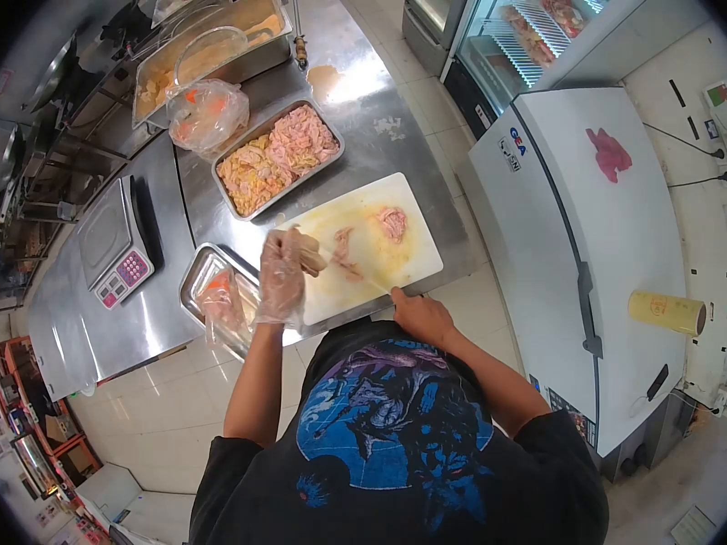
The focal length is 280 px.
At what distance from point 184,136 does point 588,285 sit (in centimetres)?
120.2

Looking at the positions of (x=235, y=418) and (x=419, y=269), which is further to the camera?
(x=419, y=269)

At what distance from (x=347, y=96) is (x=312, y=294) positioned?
146.9 cm

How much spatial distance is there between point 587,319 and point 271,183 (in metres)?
0.993

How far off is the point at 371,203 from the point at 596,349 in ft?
2.846

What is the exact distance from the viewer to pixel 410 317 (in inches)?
20.80

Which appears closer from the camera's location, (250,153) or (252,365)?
(252,365)

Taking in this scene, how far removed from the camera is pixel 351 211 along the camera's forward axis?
62.4 cm

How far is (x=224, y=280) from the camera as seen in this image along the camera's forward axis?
24.50 inches

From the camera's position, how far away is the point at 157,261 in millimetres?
685

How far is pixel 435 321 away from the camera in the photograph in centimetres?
50.9

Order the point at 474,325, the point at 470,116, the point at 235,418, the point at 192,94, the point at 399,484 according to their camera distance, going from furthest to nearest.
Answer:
1. the point at 474,325
2. the point at 470,116
3. the point at 192,94
4. the point at 235,418
5. the point at 399,484

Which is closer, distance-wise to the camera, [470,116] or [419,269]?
[419,269]

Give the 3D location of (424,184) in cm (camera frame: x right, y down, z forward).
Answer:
(14.4, -20.9, 62.8)

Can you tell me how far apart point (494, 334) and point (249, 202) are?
1.453m

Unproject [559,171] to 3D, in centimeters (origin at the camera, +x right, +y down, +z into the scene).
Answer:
(55.8, -29.6, 61.7)

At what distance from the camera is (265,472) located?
0.725 ft

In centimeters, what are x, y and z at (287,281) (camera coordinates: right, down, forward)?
(-11.2, 1.3, 40.2)

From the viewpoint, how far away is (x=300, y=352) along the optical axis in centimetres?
152.4

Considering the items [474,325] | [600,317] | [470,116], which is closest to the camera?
[600,317]

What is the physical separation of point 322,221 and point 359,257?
0.388ft

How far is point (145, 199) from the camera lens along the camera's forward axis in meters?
0.682

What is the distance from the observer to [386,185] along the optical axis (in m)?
0.622
